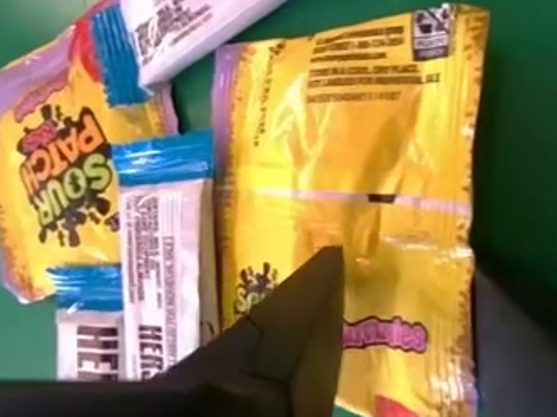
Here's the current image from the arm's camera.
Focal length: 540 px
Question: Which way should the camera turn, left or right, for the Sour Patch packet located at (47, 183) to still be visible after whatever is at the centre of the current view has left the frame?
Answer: left

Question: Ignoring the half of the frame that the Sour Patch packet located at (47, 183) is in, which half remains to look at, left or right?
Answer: right

